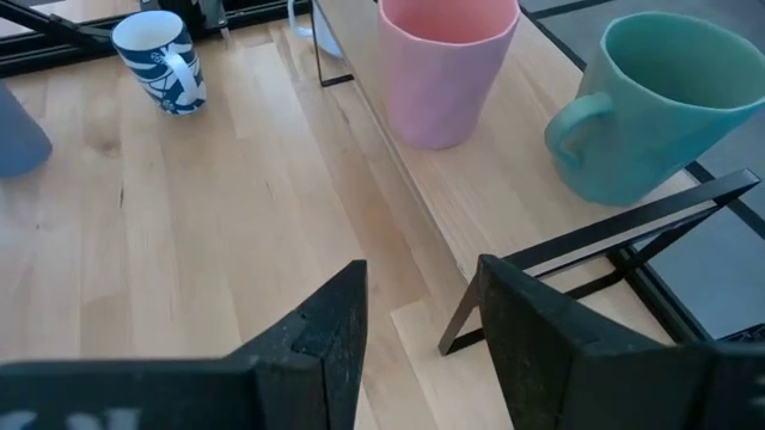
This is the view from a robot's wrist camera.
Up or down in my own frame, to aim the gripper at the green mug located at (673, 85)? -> The gripper should go up.
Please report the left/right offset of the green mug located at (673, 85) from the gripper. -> 17.1 centimeters right, approximately.
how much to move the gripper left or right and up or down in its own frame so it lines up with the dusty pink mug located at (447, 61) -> Shift 2.7 centimeters right and 6.0 centimeters up.
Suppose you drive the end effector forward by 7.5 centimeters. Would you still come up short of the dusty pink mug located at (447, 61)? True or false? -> true
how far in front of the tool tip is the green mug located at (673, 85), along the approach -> 15.9 centimeters forward.
